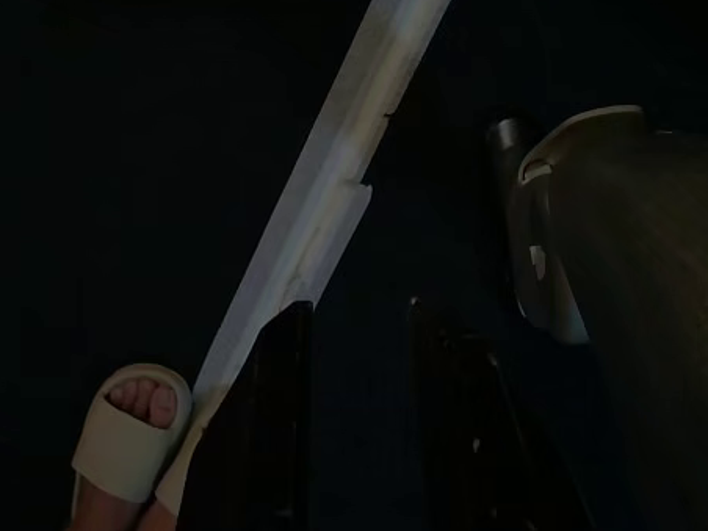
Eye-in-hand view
1. How distant is the spot at [414, 61] from the pale slide sandal seen at [130, 437]?
48.4 cm
2. Measure how far the spot at [481, 94] and the spot at [204, 328] are from each other.
35.9 cm
3. the depth at the spot at [101, 409]?
68.3 cm
4. Say whether the pale slide sandal seen at [130, 437] is located less than 100 cm from the camera that shot this. Yes or no?
yes
5. What's the camera depth reading for the spot at [257, 237]?
63.8 cm
6. Where along the depth axis is the spot at [290, 461], counting from the camera?
7.2 cm
